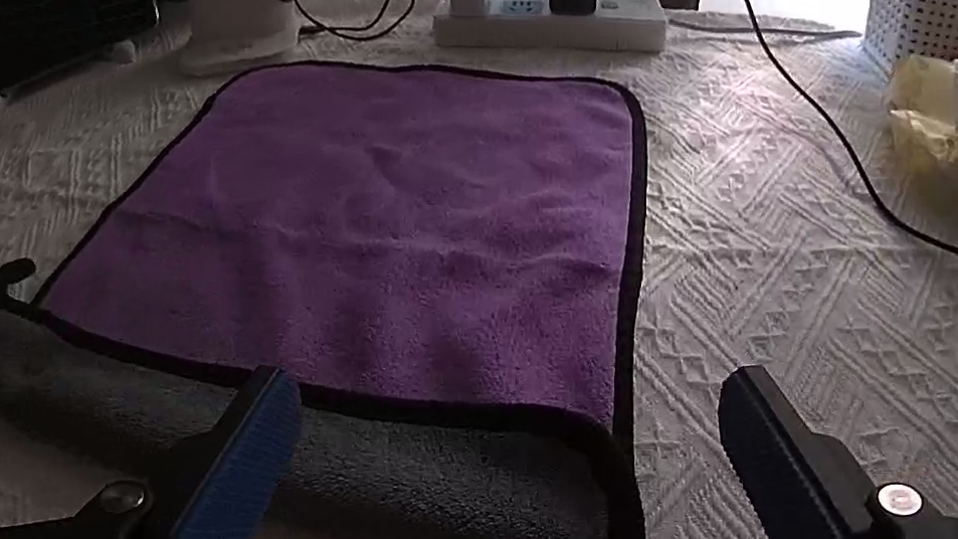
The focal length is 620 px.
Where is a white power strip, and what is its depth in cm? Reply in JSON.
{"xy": [626, 22], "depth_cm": 47.2}
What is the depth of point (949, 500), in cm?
17.2
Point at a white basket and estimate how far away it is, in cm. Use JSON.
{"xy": [928, 8], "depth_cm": 40.0}
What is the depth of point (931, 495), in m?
0.17
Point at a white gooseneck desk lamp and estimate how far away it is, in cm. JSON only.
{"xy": [235, 17], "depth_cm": 47.5}
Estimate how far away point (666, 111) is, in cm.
39.9
